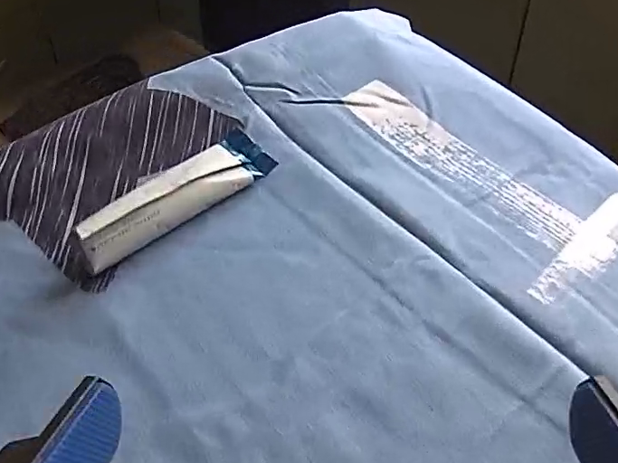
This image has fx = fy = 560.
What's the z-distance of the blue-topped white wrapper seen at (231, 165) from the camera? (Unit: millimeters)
around 316 mm
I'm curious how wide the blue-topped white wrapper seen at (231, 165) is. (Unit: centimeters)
around 3.0 cm
